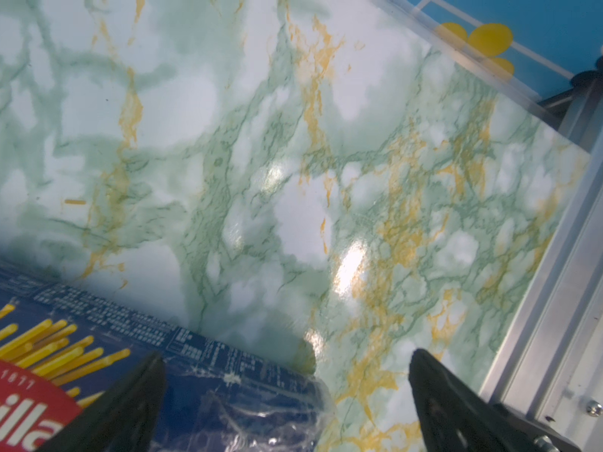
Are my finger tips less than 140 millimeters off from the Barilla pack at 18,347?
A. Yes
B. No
A
